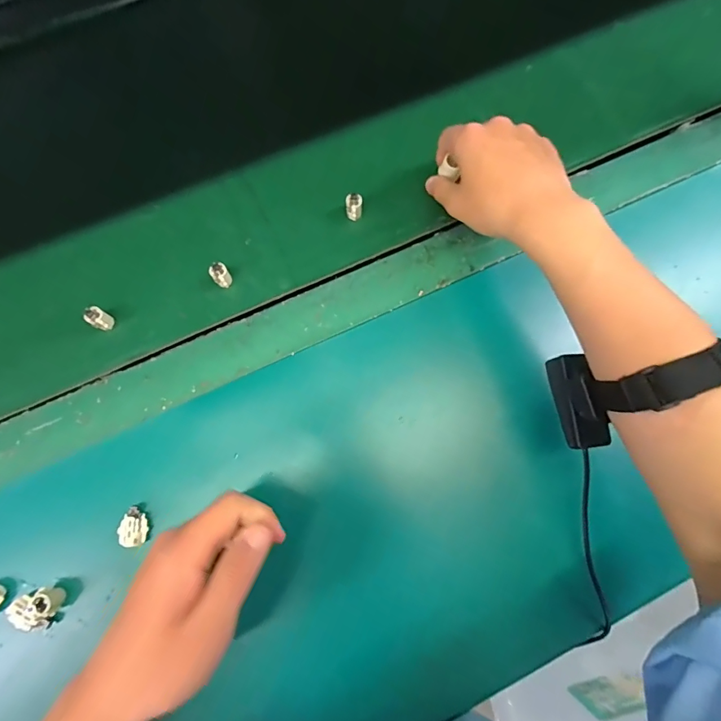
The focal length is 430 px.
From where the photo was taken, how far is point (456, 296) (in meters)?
0.393

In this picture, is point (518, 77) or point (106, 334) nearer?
point (106, 334)

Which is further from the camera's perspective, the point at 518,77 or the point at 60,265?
the point at 518,77

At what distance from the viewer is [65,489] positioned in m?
0.345

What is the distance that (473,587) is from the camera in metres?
0.346

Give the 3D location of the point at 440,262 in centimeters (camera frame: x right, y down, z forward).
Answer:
(7.4, -9.0, 39.9)

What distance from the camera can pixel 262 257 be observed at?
399mm

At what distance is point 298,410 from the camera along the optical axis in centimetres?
37.3

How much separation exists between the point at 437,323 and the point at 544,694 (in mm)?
566

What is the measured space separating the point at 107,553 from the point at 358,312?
0.280 m

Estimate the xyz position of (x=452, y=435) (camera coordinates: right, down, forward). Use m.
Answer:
(0.081, 0.066, 0.385)

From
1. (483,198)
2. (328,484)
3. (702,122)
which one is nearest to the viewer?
(483,198)

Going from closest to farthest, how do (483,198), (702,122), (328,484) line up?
1. (483,198)
2. (328,484)
3. (702,122)

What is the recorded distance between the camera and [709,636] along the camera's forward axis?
20.2cm

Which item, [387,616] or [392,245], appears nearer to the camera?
[387,616]

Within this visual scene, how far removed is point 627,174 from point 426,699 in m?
0.495

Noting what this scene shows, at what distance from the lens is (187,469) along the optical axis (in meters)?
0.354

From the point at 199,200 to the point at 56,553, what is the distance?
31.3cm

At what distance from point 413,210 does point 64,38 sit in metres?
0.456

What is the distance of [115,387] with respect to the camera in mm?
366

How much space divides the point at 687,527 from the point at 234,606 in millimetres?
265

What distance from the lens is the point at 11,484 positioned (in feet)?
1.123

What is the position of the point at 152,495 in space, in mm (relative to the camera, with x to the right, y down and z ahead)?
(-167, 108, 348)
